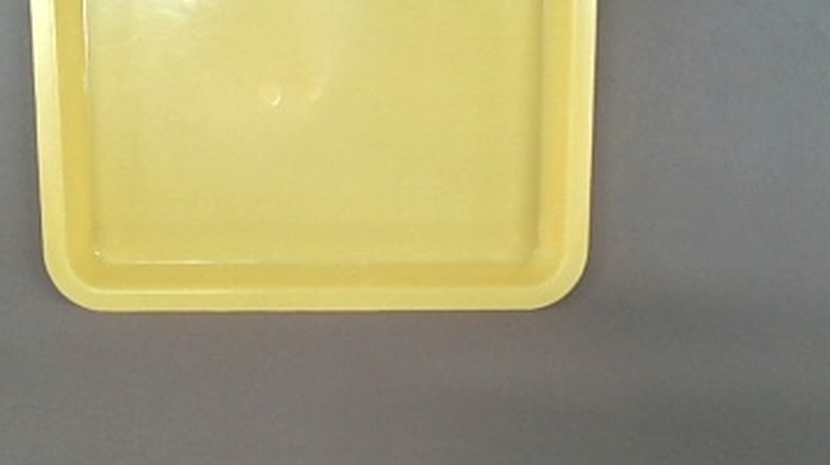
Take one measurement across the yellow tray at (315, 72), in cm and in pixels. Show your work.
Real size ≈ 33.3 cm
Opposite edges: (35, 86), (590, 86)
Size in the image = 590 − 35 = 555 px
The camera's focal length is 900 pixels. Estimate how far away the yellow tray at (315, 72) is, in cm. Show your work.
Distance from the camera = focal length × real size / size in the image = 900 × 33.3 / 555 = 54.0 cm
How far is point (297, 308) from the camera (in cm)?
55.9
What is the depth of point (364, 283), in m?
0.565
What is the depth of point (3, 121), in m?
0.565
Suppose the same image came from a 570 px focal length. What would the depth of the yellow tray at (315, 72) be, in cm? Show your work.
Distance from the camera = focal length × real size / size in the image = 570 × 33.3 / 555 = 34.2 cm
